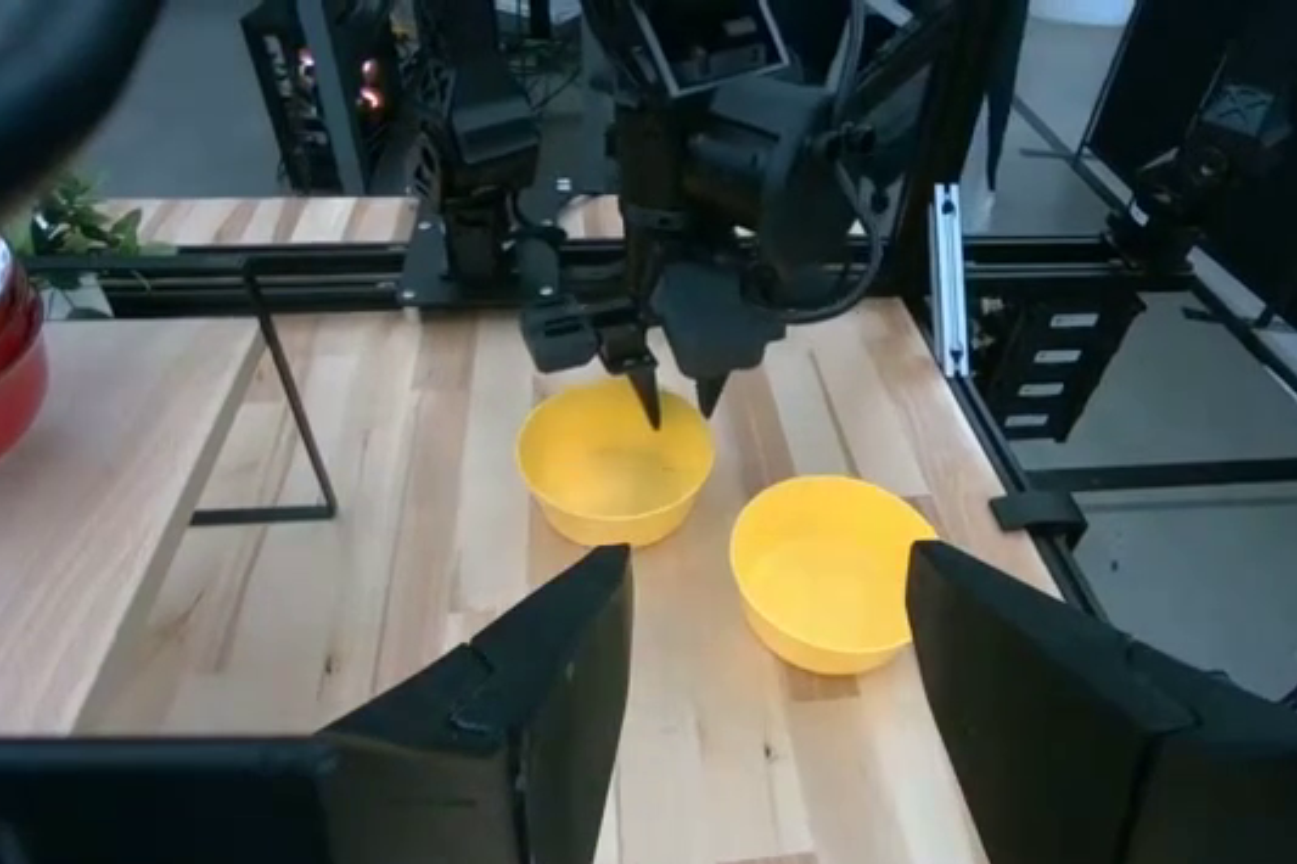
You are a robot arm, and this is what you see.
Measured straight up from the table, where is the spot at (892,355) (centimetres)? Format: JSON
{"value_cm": 0.0}

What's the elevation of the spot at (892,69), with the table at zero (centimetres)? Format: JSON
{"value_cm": 19.3}

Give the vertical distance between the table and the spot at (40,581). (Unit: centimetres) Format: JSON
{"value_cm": 14.7}

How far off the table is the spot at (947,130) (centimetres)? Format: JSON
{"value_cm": 15.0}

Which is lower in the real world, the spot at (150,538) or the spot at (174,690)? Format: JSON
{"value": "spot at (174,690)"}

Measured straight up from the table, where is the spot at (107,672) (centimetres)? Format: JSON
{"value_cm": 14.3}

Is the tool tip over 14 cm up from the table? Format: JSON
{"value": true}

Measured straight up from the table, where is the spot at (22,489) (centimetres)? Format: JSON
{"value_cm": 14.7}

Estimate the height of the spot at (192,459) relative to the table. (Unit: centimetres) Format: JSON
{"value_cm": 14.6}

